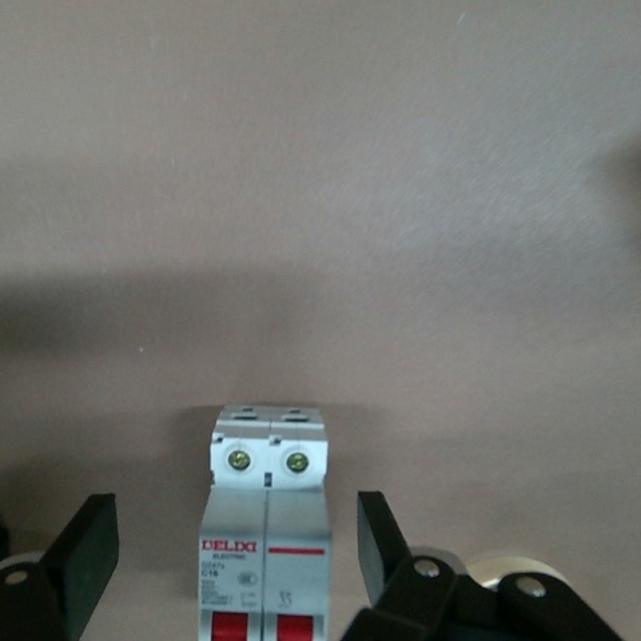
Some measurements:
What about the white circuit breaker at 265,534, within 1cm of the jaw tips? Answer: No.
